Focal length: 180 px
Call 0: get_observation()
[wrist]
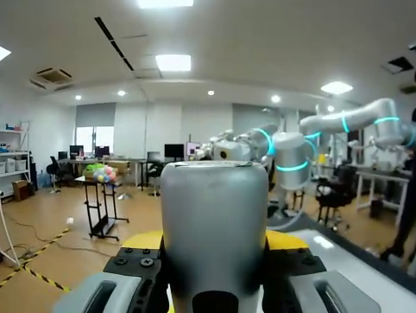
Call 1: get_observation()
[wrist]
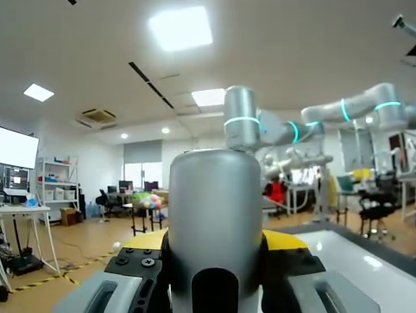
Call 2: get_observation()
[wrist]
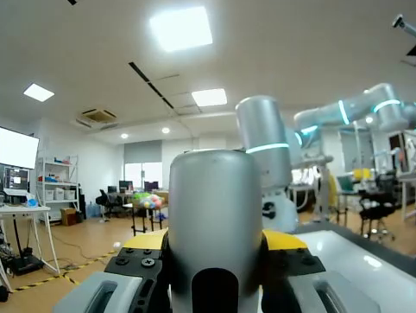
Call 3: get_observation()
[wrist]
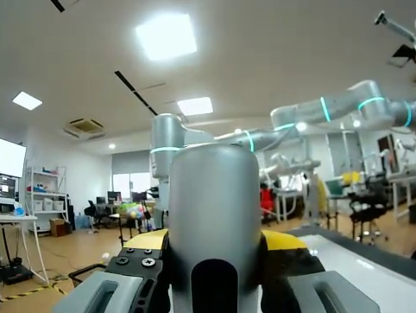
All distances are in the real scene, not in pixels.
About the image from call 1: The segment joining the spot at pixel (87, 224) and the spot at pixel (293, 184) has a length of 5.08 m.
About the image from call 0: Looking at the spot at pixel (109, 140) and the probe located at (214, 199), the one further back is the spot at pixel (109, 140).
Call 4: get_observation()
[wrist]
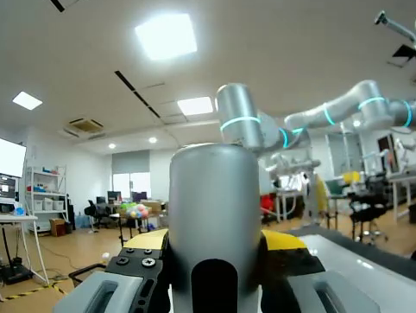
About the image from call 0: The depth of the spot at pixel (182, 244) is 0.08 m.
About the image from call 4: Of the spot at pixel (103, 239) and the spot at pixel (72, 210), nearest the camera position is the spot at pixel (103, 239).
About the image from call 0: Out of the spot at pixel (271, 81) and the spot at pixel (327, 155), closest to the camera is the spot at pixel (271, 81).
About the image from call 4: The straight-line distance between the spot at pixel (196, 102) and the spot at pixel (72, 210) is 4.26 m.
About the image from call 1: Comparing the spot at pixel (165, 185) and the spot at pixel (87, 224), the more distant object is the spot at pixel (165, 185).
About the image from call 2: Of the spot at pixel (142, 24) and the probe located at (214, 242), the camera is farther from the spot at pixel (142, 24).
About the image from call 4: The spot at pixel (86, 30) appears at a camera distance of 1.30 m.
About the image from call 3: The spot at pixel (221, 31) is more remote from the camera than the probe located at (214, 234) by 1.64 m.
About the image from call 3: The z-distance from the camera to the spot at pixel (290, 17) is 1.44 m.
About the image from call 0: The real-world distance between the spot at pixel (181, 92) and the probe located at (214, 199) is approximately 4.66 m.
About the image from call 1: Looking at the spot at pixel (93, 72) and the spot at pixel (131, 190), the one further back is the spot at pixel (131, 190).
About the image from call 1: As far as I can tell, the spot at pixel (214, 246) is 0.07 m from the camera.
